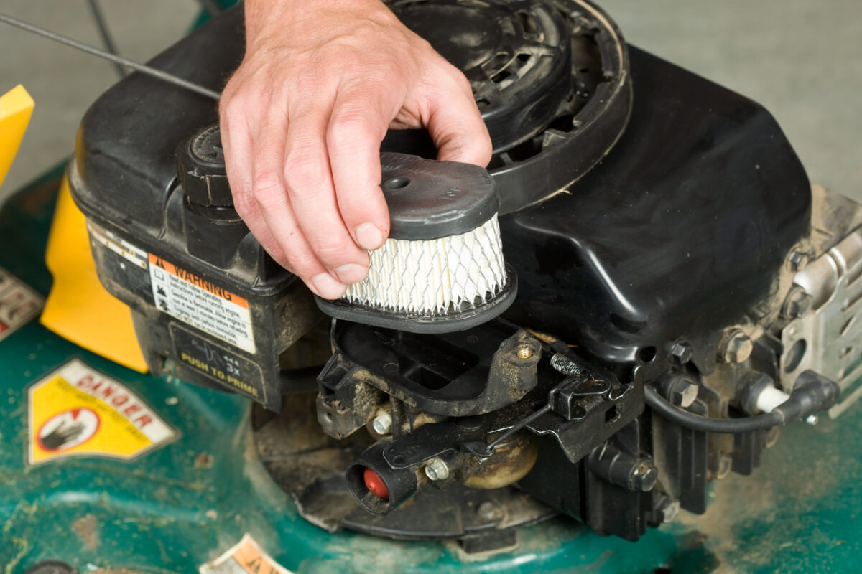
the black rubber filter cap vs the black wire at pixel (710, 422) farther:
the black wire
the air filter z-depth:
62.5 cm
Distance (the black wire at pixel (710, 422), the black plastic engine cover at pixel (565, 248)):
10.0 cm
